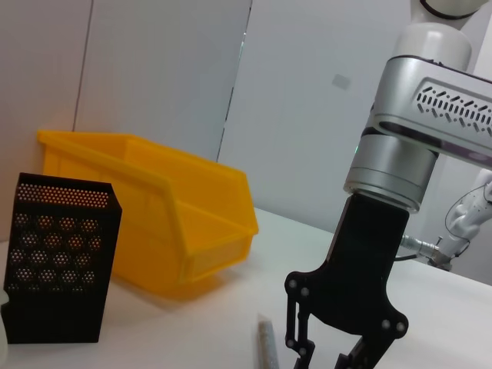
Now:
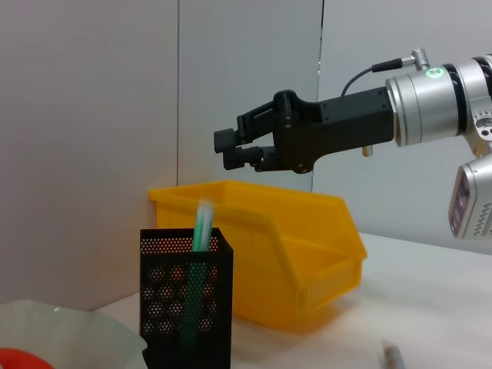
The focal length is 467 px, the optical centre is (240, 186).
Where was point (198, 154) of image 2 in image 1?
[102, 102]
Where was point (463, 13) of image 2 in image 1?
[387, 13]
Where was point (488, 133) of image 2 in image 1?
moved
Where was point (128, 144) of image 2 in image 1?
[21, 75]
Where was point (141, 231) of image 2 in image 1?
[21, 174]
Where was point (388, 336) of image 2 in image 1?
[264, 310]
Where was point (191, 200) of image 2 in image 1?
[86, 149]
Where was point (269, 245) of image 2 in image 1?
[163, 209]
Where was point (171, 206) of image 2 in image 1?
[62, 152]
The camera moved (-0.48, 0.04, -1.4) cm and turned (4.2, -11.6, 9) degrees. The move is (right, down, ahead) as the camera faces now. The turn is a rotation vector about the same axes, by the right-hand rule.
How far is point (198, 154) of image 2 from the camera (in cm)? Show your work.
Same point in image 1: (102, 102)
Lens distortion: small
With the camera's turn undone = (102, 102) rotated by (-4.2, 11.6, -9) degrees = (193, 154)
Shift in x = 193 − 198 = -5 px, too small to triangulate
Estimated depth ≈ 62.8 cm
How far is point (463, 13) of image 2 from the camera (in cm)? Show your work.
Same point in image 1: (387, 13)
Lens distortion: small
With the camera's turn undone = (387, 13) rotated by (-4.2, 11.6, -9) degrees = (464, 9)
Shift in y = 9 − 13 = -4 px, too small to triangulate
Estimated depth ≈ 76.9 cm
